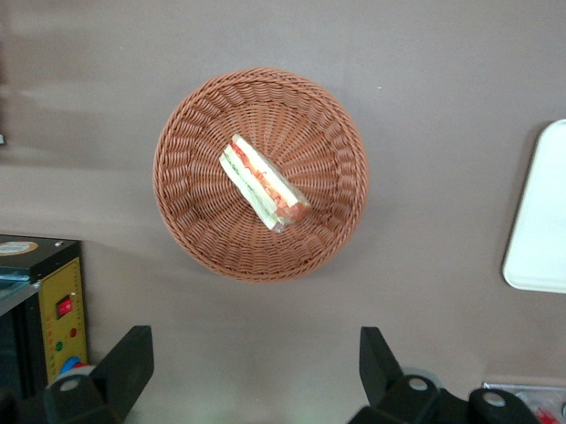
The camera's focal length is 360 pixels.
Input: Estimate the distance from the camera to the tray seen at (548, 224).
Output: Roughly 545 mm.
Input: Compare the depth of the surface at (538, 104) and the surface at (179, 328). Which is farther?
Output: The surface at (179, 328), by depth.
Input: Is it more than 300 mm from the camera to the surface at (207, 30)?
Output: yes
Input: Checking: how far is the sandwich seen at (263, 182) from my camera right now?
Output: 442 mm from the camera.
